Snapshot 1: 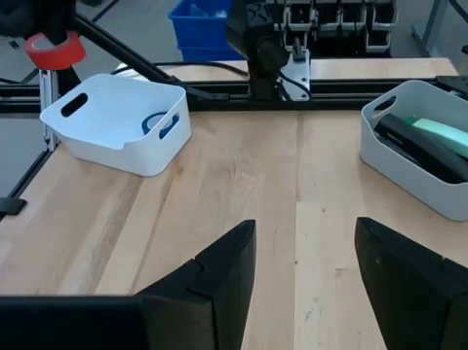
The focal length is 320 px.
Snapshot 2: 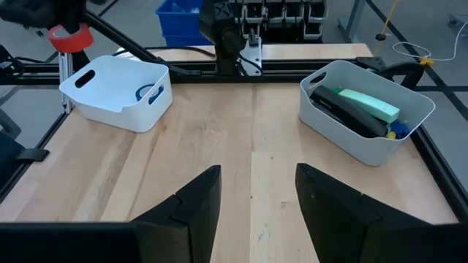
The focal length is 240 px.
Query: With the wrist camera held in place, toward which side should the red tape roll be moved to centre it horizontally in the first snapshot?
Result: right
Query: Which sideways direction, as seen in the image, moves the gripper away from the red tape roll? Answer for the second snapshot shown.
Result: right
